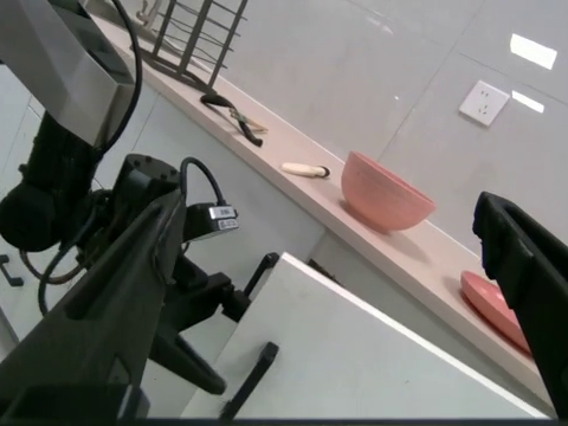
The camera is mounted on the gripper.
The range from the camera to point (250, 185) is 550 millimetres.
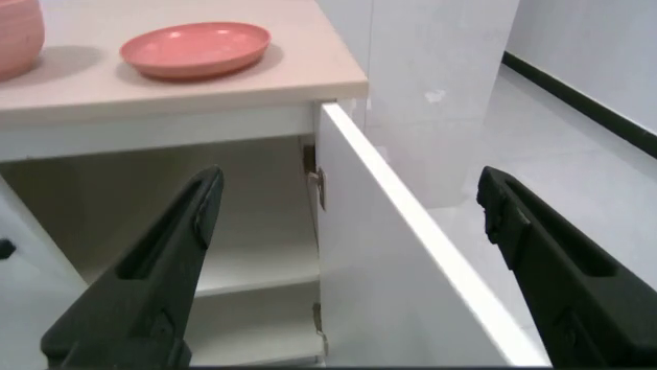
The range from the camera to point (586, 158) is 1403 millimetres.
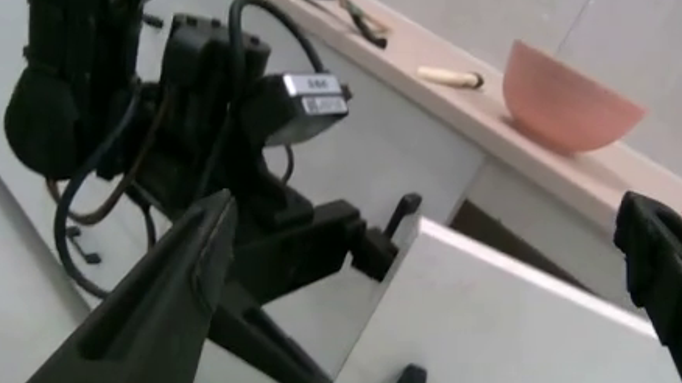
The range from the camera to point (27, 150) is 321 millimetres.
